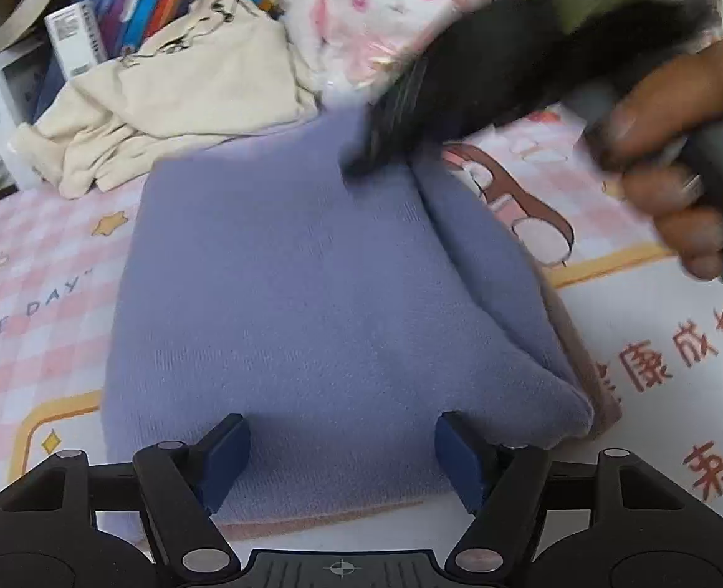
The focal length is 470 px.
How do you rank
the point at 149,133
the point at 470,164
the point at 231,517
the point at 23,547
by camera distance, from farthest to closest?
the point at 149,133 > the point at 470,164 > the point at 231,517 > the point at 23,547

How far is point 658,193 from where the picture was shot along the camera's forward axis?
0.128 metres

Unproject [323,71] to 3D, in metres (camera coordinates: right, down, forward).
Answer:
(-0.035, -0.214, 0.411)

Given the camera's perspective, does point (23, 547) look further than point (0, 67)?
No

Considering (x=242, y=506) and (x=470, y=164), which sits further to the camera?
(x=470, y=164)

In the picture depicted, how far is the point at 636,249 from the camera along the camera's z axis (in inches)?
10.10

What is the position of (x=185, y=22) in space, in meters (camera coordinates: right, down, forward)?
(-0.192, -0.306, 0.429)

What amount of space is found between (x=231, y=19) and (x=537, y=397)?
476 millimetres

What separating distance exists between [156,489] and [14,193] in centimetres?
58.1

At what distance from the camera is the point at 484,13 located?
4.46 inches

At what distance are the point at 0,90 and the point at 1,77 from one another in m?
0.018

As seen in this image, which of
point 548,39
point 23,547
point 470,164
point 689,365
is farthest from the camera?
point 470,164

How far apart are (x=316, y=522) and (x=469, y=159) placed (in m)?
0.287

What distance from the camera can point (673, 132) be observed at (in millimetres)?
112

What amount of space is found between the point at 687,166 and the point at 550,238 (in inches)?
5.99

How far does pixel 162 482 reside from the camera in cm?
7.8

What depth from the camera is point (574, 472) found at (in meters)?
0.087

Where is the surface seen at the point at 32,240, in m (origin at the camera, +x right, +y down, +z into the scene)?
(-0.307, -0.053, 0.355)

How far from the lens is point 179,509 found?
0.228 ft

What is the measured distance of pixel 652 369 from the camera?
0.195 metres

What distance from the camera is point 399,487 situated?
0.141 metres

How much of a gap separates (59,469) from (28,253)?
36.1cm

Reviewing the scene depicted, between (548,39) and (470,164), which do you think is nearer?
(548,39)
